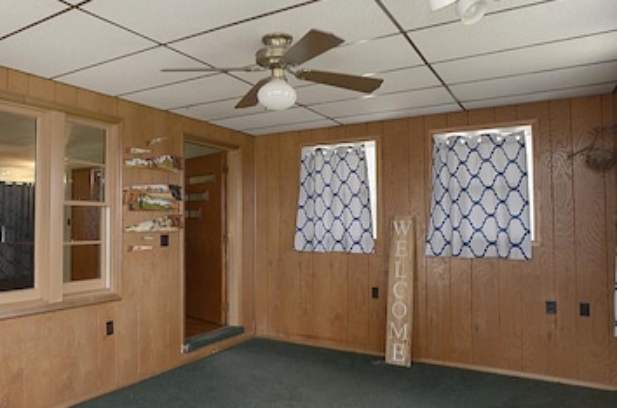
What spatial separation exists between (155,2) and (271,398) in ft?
9.10

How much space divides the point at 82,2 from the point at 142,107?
6.05ft

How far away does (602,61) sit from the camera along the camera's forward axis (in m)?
3.41

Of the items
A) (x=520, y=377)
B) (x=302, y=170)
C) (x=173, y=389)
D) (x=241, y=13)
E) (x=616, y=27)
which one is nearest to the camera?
(x=241, y=13)

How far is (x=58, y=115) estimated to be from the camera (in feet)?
10.2

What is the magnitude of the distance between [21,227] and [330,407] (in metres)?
2.50

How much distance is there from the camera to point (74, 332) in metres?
3.11

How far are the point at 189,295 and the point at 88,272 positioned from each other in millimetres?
2375

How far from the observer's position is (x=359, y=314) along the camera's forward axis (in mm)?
4951

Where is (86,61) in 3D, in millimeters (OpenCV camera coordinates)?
(-1416, -900, 2789)

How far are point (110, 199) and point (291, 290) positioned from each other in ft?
7.96

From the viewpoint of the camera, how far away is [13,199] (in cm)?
285

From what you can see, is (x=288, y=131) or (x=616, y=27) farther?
(x=288, y=131)

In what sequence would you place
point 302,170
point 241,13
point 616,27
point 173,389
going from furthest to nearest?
1. point 302,170
2. point 173,389
3. point 616,27
4. point 241,13

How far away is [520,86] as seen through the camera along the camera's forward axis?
3884 mm

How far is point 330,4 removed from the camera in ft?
7.50

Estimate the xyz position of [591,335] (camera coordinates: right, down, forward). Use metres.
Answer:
(2.21, 1.07, 4.19)

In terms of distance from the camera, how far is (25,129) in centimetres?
298

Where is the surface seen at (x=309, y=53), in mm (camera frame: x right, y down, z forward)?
(-17, -682, 2186)

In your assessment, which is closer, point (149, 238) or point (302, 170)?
point (149, 238)

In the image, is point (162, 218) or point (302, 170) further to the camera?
point (302, 170)

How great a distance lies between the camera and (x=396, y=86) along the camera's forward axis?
12.2 feet

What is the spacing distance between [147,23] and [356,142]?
3015 millimetres
